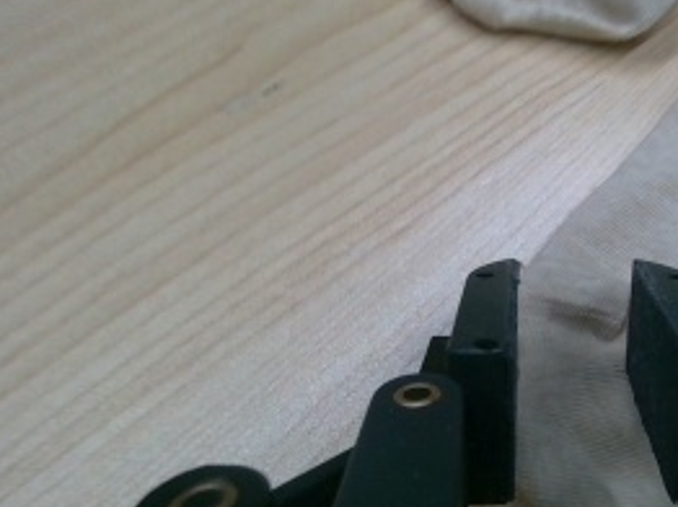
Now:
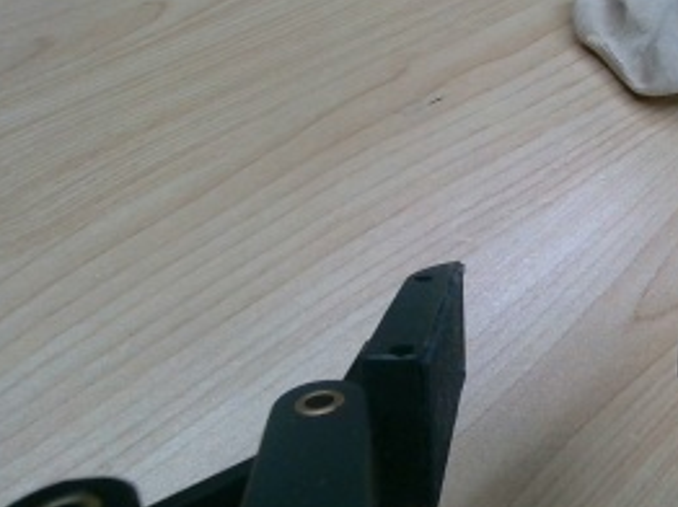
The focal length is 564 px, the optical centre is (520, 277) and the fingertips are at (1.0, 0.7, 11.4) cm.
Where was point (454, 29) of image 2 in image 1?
out of view
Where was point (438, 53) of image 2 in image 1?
[286, 19]
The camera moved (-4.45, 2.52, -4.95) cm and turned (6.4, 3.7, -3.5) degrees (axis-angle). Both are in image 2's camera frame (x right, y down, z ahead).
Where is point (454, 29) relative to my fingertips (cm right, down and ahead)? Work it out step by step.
Same point in image 1: out of view, so can't triangulate
Estimated depth: about 22.9 cm
Right of the camera = (x - centre x) * depth / focal length = (454 - 520) * 22.9 / 564 = -2.7 cm
Down from the camera = (y - centre y) * depth / focal length = (29 - 277) * 22.9 / 564 = -10.1 cm
Offset = (right, down, depth) - fingertips = (-2.7, -10.1, 22.9) - (1.0, 0.7, 11.4) = (-3.7, -10.8, 11.5) cm
If I closed now, would that point be between the fingertips? no
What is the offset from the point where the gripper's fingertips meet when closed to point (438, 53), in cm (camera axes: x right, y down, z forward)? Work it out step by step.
Same point in image 1: (286, 19)
Lens distortion: small
Without the rotation = (286, 19) rotated by (-6.4, -3.7, 3.5) degrees = (268, 71)
Parallax in x = 268 - 438 = -170 px
Pixels from centre = 268 - 520 = -252 px
Depth = (focal length * move right - pixels from centre * move ahead) / parallax = (564 * (-4.45) - (-252) * (-4.95)) / (-170) = (-2509.8 - 1247.4) / (-170) = -3757.2 / (-170) = 22.1 cm
Right of the camera = (x - centre x) * depth / focal length = (438 - 520) * 22.1 / 564 = -3.2 cm
Down from the camera = (y - centre y) * depth / focal length = (53 - 277) * 22.1 / 564 = -8.8 cm
Offset = (right, down, depth) - fingertips = (-3.2, -8.8, 22.1) - (1.0, 0.7, 11.4) = (-4.2, -9.5, 10.7) cm
If I closed now, would that point be between the fingertips? no
